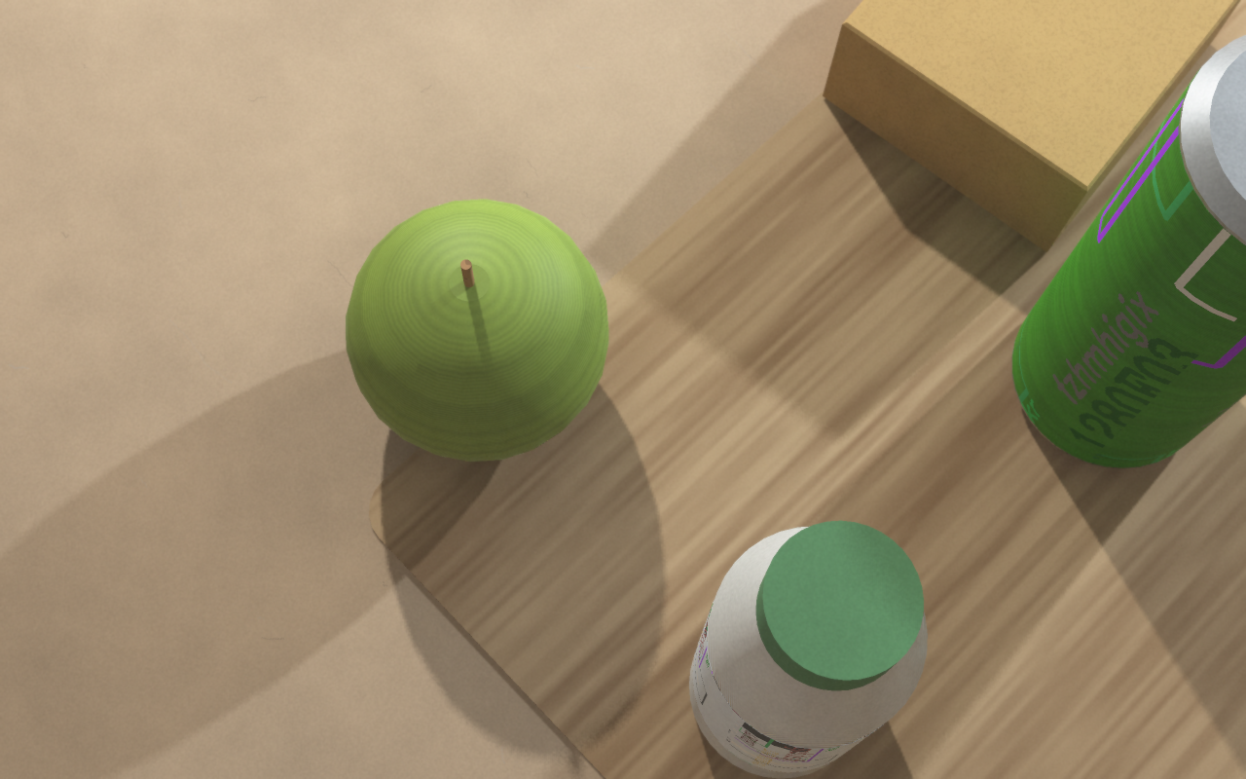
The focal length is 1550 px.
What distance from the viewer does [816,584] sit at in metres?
0.29

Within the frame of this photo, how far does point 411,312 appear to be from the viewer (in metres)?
0.36

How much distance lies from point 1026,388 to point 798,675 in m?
0.14

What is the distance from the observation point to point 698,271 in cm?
42.5

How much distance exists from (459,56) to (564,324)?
0.398 feet

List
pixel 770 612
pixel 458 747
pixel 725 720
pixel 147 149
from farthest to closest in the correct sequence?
pixel 147 149, pixel 458 747, pixel 725 720, pixel 770 612

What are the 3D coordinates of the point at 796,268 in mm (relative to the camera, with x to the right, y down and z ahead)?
(48, -33, 426)

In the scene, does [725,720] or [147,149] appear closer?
[725,720]

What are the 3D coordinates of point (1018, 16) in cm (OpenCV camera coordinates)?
(10.5, -9.9, 40.9)

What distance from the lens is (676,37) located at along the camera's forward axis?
451mm

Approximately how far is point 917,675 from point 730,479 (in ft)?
0.34

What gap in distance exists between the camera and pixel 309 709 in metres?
0.38

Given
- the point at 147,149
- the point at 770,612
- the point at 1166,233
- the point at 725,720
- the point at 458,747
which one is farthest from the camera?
the point at 147,149

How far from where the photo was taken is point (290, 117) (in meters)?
0.44

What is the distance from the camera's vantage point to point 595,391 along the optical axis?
413 millimetres

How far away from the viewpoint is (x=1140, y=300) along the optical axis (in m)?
0.33

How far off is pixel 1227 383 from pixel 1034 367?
5.9cm

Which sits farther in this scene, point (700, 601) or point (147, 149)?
point (147, 149)

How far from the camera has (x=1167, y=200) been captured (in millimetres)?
303

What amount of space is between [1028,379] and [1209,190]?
0.378 feet

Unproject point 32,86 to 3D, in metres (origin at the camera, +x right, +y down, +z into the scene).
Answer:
(-0.168, -0.086, 0.441)

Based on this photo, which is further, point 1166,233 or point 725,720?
point 725,720

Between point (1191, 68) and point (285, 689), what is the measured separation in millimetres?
305
